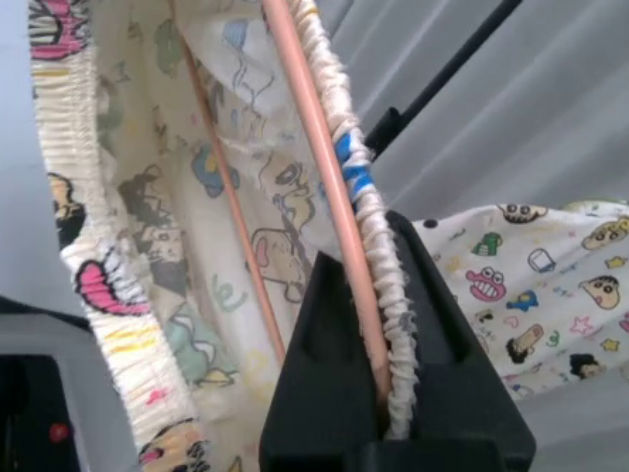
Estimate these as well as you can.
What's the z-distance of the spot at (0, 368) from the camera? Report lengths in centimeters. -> Approximately 77.2 cm.
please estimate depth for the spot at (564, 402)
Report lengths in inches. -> I'd say 45.6 in.
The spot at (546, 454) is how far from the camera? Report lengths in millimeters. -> Roughly 1178 mm.
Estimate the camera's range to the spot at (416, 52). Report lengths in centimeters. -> Maybe 143.5 cm.
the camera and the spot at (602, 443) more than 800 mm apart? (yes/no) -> Yes
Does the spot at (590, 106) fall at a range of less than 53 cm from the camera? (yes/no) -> No
